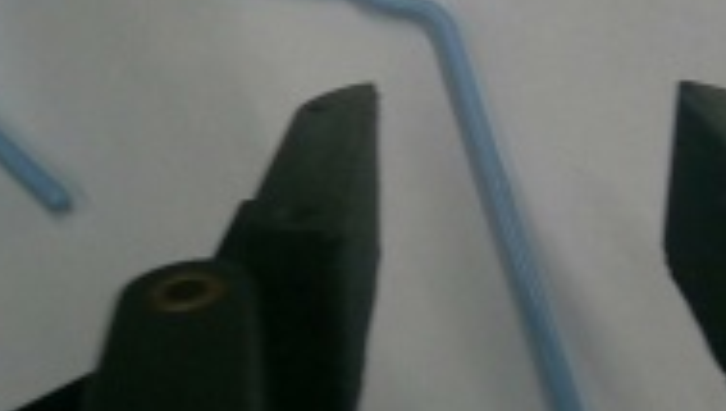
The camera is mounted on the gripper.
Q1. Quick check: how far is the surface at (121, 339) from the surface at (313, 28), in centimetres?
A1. 11 centimetres

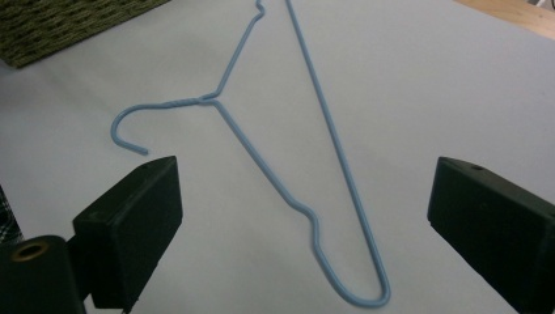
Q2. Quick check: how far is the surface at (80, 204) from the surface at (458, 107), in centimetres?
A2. 34 centimetres

